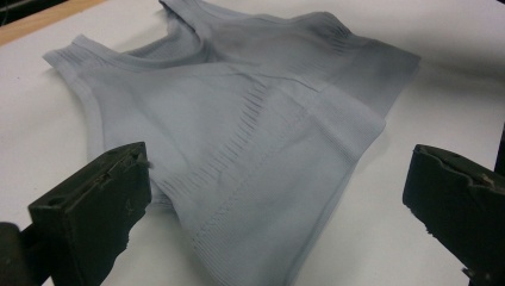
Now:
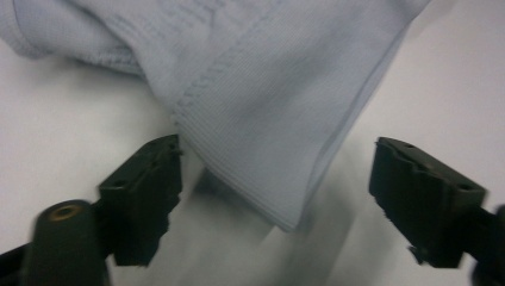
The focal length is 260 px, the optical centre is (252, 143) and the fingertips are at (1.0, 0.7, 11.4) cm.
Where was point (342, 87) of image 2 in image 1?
[306, 214]
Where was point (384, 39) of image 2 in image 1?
[336, 177]
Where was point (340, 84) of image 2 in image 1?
[304, 212]
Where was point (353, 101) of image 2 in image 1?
[315, 223]
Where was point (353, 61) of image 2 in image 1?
[314, 195]
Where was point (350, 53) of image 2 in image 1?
[312, 189]
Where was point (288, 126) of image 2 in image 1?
[267, 246]
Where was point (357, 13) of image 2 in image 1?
[315, 163]
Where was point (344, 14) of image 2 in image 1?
[305, 166]
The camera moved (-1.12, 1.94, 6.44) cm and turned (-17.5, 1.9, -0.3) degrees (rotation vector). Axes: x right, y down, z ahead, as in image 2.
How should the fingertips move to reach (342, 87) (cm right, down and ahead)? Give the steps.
Same point in image 1: (306, 214)
Lens distortion: small
Corrected for the turn = (306, 214) rotated by (17.5, -1.9, 0.3) degrees = (295, 133)
Shift in x = 295 − 342 = -47 px
Pixels from centre = 295 − 252 = 43 px
Depth = (focal length × move right − pixels from centre × move ahead) ÷ shift = (260 × (-1.12) − 43 × 6.44) ÷ (-47) = (-291.2 − 276.92) ÷ (-47) = -568.12 ÷ (-47) = 12.1 cm
Right of the camera = (x − centre x) × depth ÷ focal length = (342 − 252) × 12.1 ÷ 260 = 4.2 cm
Down from the camera = (y − centre y) × depth ÷ focal length = (87 − 143) × 12.1 ÷ 260 = -2.6 cm
Offset = (right, down, depth) − fingertips = (4.2, -2.6, 12.1) − (1.0, 0.7, 11.4) = (3.2, -3.3, 0.7) cm
If I closed now, would that point be between the fingertips? no
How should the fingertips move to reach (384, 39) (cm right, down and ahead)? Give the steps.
Same point in image 1: (336, 177)
Lens distortion: small
Corrected for the turn = (336, 177) rotated by (17.5, -1.9, 0.3) degrees = (327, 97)
Shift in y = 97 − 39 = 58 px
Pixels from centre = 97 − 143 = -46 px
Depth = (focal length × move down − pixels from centre × move ahead) ÷ shift = (260 × 1.94 − (-46) × 6.44) ÷ 58 = (504.4 − (-296.24)) ÷ 58 = 800.64 ÷ 58 = 13.8 cm
Right of the camera = (x − centre x) × depth ÷ focal length = (384 − 252) × 13.8 ÷ 260 = 7.0 cm
Down from the camera = (y − centre y) × depth ÷ focal length = (39 − 143) × 13.8 ÷ 260 = -5.5 cm
Offset = (right, down, depth) − fingertips = (7.0, -5.5, 13.8) − (1.0, 0.7, 11.4) = (6.0, -6.2, 2.4) cm
If I closed now, would that point be between the fingertips? no
